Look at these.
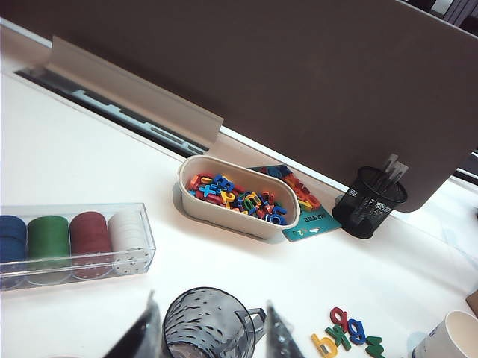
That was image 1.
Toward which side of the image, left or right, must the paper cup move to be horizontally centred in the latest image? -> left
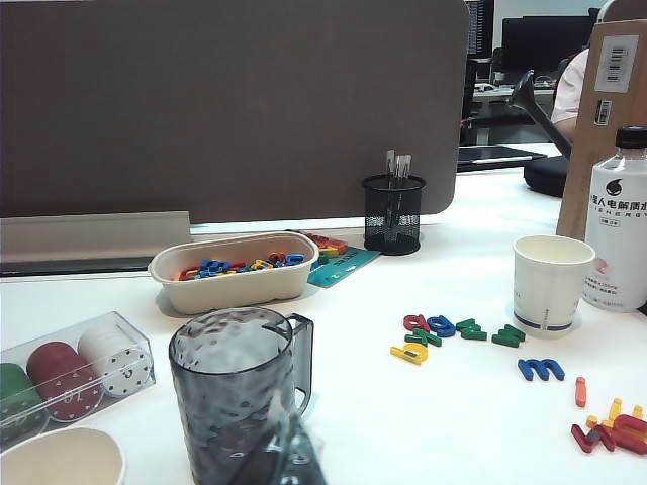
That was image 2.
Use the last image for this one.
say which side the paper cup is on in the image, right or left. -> right
